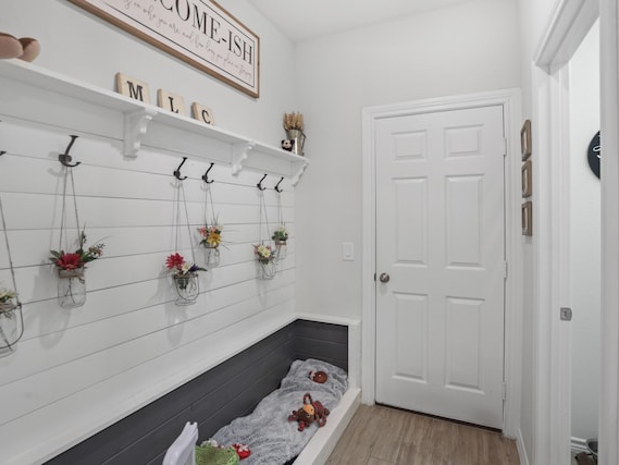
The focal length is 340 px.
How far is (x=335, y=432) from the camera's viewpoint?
199cm

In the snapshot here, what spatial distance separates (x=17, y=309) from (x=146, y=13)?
1.27 meters

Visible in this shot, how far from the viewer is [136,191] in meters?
1.43

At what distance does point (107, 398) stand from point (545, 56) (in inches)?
89.9

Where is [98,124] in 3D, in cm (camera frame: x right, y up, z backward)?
(-80, 41, -128)

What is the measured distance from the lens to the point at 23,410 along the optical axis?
1.06 m

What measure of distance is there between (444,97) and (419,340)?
1.62m

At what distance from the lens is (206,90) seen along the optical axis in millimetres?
1825

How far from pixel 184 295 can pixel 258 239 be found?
2.32 ft

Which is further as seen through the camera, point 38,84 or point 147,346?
point 147,346

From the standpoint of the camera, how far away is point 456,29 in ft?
7.12

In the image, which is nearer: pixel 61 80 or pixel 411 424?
pixel 61 80

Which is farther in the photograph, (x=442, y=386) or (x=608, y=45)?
(x=442, y=386)

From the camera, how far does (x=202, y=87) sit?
1.80 m

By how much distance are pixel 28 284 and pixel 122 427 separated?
66 cm

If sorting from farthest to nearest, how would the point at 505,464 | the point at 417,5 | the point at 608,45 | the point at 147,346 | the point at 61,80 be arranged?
the point at 417,5 → the point at 505,464 → the point at 147,346 → the point at 61,80 → the point at 608,45

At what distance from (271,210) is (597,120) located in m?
2.01

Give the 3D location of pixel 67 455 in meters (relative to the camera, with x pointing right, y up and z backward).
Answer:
(-0.81, -0.75, -1.14)

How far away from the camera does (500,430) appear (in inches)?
82.9

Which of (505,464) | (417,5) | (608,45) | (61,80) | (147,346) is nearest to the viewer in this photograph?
(608,45)

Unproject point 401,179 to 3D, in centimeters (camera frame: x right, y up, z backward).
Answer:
(64, 37, -234)

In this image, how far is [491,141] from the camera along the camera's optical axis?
6.92ft

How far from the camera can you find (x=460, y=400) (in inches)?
86.9
